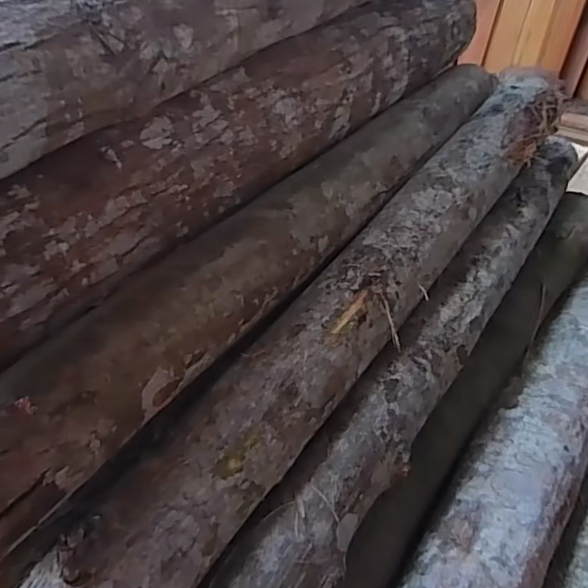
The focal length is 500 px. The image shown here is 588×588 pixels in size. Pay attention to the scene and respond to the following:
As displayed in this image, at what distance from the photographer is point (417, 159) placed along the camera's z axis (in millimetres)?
822

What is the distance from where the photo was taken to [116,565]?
0.397 m

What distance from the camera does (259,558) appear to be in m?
0.463

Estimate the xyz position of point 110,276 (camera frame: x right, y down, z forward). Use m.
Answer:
(-0.193, -0.017, 0.523)

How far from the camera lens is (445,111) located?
915 mm

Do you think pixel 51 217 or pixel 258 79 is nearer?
pixel 51 217

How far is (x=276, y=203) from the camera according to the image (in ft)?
2.097

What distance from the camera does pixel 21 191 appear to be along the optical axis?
46.8 cm

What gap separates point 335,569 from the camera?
1.583 feet

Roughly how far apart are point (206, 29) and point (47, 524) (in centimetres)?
51.2

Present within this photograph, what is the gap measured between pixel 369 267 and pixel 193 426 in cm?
28.9

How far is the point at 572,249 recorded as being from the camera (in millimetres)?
914

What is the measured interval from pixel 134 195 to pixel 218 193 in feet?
0.385

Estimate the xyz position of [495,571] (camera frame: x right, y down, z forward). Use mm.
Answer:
(221, 306, 533)

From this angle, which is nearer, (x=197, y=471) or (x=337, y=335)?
(x=197, y=471)

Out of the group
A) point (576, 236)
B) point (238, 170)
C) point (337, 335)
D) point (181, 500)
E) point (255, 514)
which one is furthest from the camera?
point (576, 236)

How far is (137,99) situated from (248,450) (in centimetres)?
34.8

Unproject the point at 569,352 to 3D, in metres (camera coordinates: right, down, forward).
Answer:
(0.443, 0.096, 0.802)

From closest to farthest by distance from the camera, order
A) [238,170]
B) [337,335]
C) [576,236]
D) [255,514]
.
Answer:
[255,514] < [337,335] < [238,170] < [576,236]

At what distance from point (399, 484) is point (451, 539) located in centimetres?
8.4

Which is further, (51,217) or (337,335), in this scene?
(337,335)

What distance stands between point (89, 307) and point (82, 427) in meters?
0.139

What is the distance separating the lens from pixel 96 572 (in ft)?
1.278
